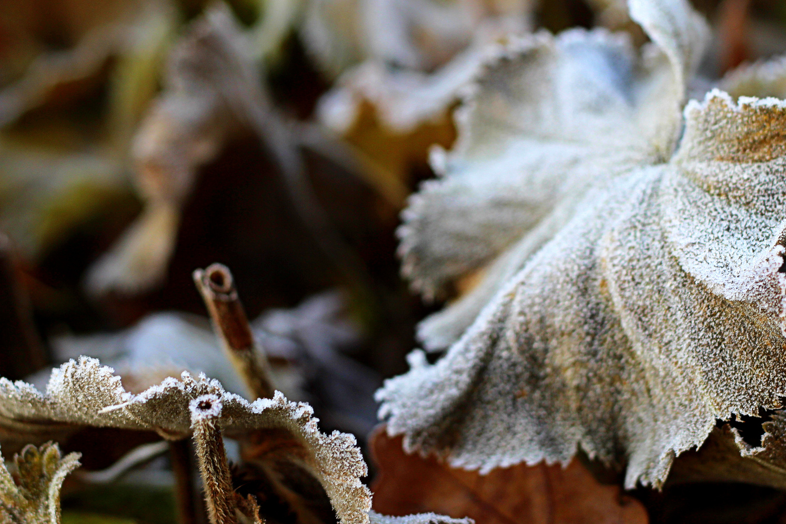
The breadth of the hollow plant stem at <234, 328> is about 0.5cm.
The brown dried leaf fragment at <608, 254> and the hollow plant stem at <234, 328> are 5.8cm apart.
